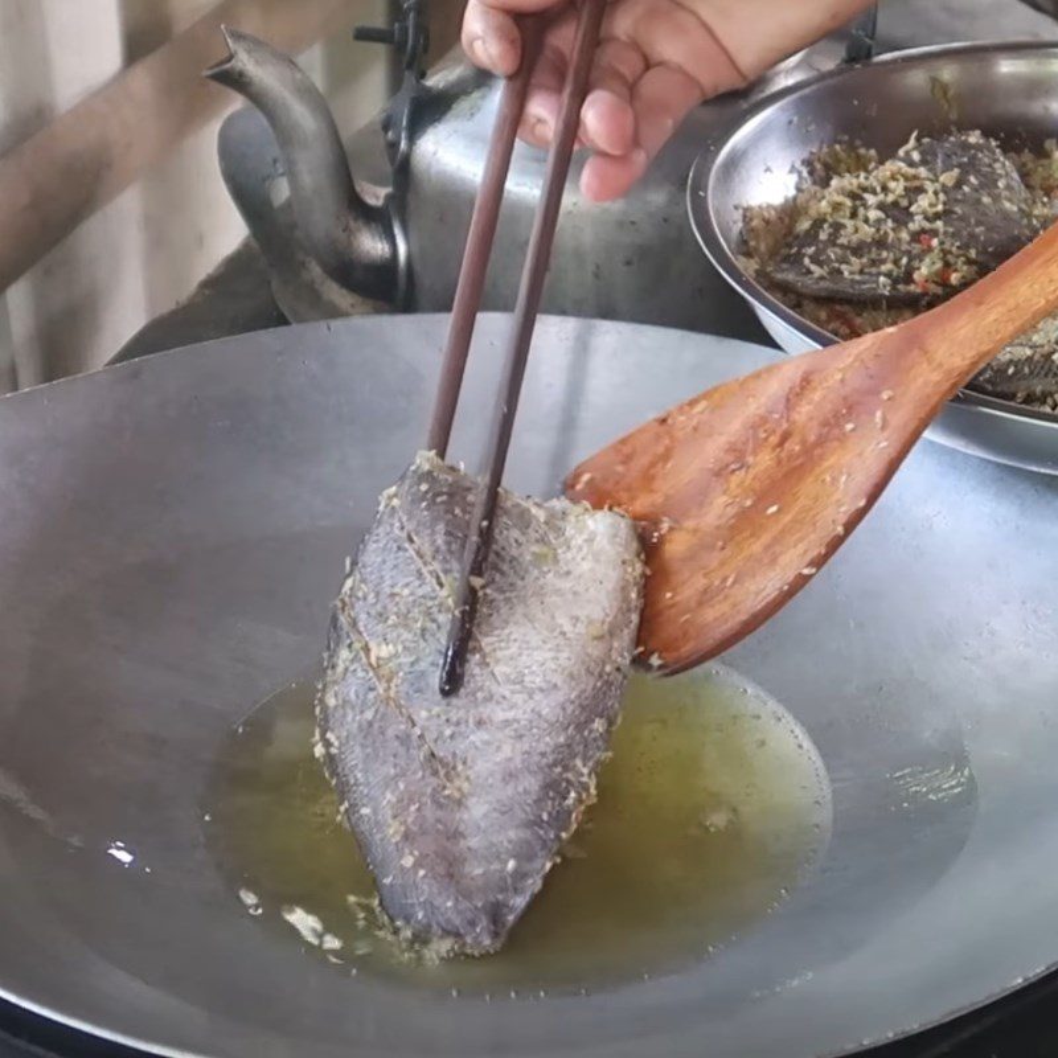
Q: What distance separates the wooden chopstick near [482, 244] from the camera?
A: 65.4 centimeters
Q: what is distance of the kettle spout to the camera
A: 81.9 centimeters
